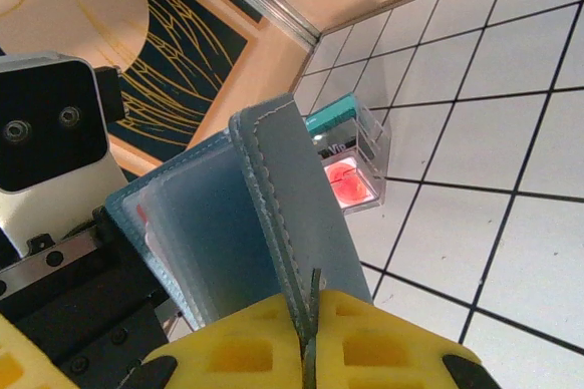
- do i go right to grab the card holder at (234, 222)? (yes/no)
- No.
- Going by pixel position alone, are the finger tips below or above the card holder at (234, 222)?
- Below.
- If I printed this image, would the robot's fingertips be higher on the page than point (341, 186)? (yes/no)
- No.
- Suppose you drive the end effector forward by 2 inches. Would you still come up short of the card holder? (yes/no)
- No.
